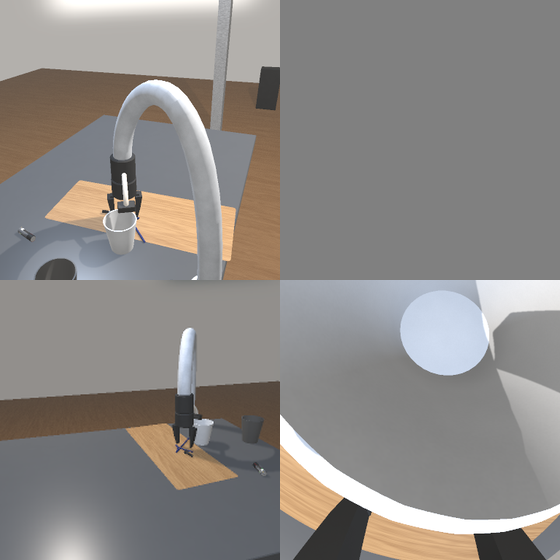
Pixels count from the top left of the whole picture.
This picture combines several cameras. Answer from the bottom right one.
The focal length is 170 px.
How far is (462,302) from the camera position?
8.4 centimetres

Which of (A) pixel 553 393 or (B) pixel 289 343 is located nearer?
(B) pixel 289 343

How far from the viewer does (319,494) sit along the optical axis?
13.4cm

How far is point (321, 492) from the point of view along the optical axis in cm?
13.2

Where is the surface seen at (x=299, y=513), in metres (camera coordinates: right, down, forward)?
(-0.152, 0.119, 0.146)

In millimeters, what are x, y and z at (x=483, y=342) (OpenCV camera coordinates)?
(41, -50, 93)

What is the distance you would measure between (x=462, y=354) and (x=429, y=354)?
21 mm

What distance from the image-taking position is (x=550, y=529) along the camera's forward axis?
7.21 inches

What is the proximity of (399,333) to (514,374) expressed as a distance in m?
0.07

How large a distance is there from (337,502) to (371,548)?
0.312 feet

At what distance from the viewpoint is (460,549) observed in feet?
0.56

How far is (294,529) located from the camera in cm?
16.1

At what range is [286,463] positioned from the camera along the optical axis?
0.12 meters

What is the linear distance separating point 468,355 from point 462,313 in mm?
28

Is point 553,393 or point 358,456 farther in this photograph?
point 553,393

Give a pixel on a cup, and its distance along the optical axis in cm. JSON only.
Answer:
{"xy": [494, 410], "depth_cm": 4.8}

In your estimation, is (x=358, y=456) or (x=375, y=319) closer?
(x=358, y=456)

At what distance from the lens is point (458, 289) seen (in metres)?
0.08
